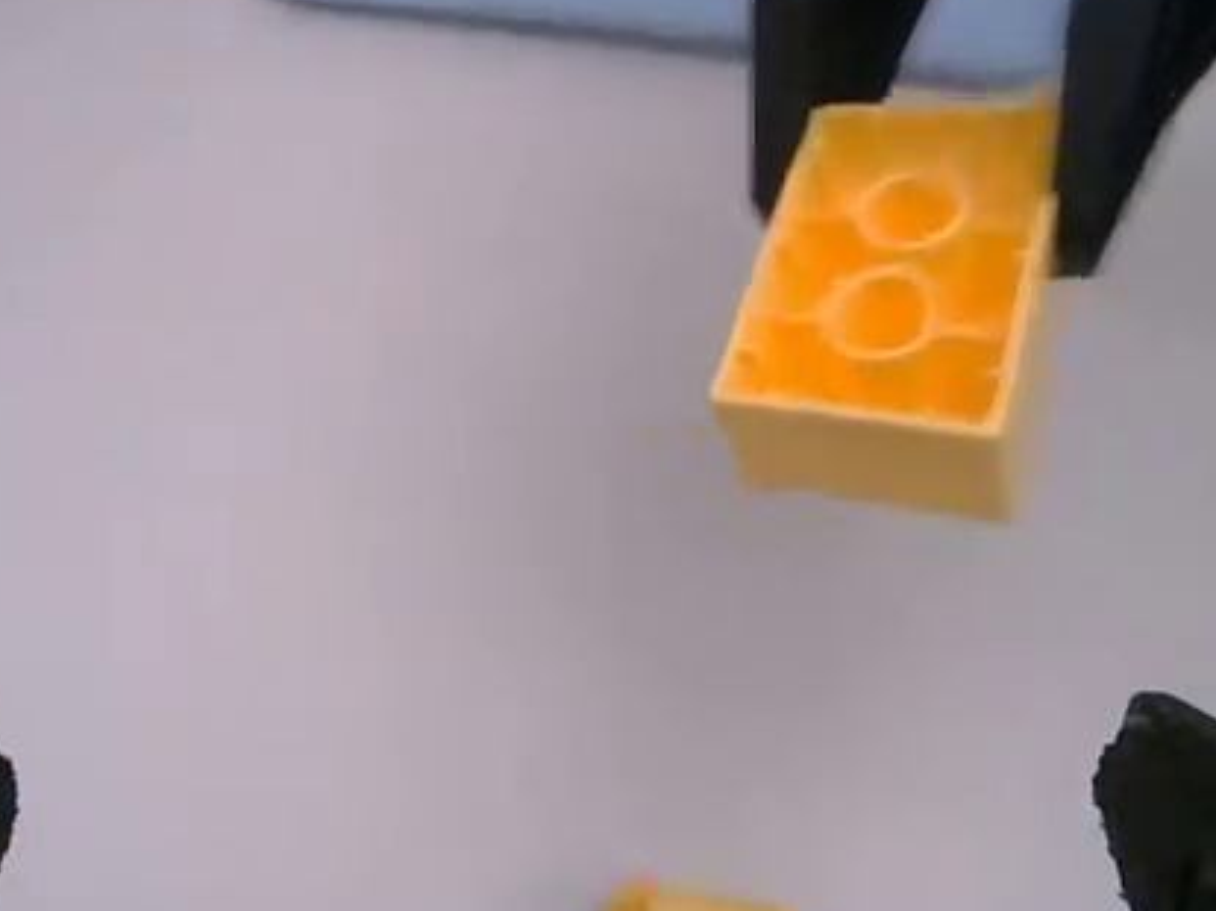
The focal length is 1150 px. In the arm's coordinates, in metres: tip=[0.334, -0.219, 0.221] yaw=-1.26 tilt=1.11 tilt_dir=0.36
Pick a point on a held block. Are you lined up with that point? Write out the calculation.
Held block: pixel (885, 312)
Where the gripper would land, going straight down: below the picture
Offset right in the picture ≈ 0.038 m
Offset up in the picture ≈ 0.053 m
Picture right, in the arm's axes = (cos(yaw), sin(yaw)) = (cos(-1.26), sin(-1.26)) = (0.306, -0.952)
Picture up, in the arm's axes = (-sin(yaw), cos(yaw)) = (0.952, 0.306)
Move = offset right × picture right + offset up × picture up = 0.038 × (0.306, -0.952) + 0.053 × (0.952, 0.306) = (0.062, -0.020) m
Target = tip + move = (0.334, -0.219) + (0.062, -0.020) = (0.396, -0.239) m
Length of the move = √(0.062² + (-0.020)²) = 0.065 m
Lined up (within 0.02 m)? 0.065 ≥ 0.02, so no
